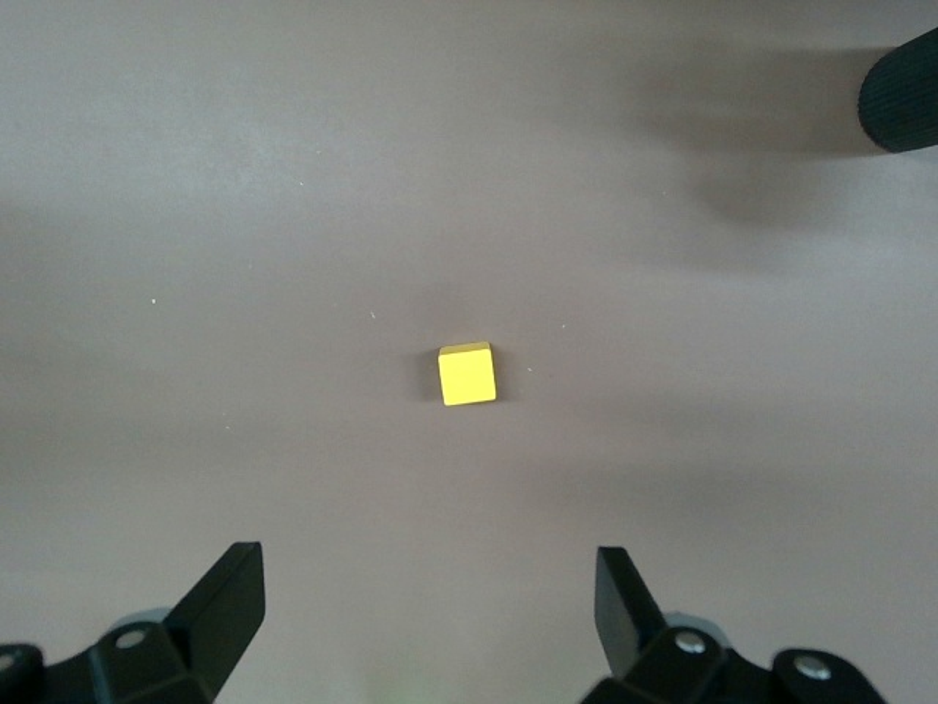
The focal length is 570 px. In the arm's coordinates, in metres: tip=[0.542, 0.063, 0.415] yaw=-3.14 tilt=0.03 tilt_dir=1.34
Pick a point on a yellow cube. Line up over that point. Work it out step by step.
Yellow cube: at (466, 373)
Where the gripper would land: (460, 360)
Error right in the image: about 0.006 m
Error up in the image: about -0.013 m
Image right, in the arm's axes = (cos(yaw), sin(yaw)) = (cos(-3.14), sin(-3.14)) = (-1.000, -0.002)
Image up, in the arm's axes = (-sin(yaw), cos(yaw)) = (0.002, -1.000)
Move = error right * image right + error up * image up = 0.006 * (-1.000, -0.002) + (-0.013) * (0.002, -1.000) = (-0.006, 0.013) m
Goal = tip + move = (0.542, 0.063) + (-0.006, 0.013) = (0.536, 0.076) m
Distance to move = sqrt((-0.006)^2 + 0.013^2) = 0.014 m
Already lined up (within 0.02 m)? 0.014 < 0.02, so yes
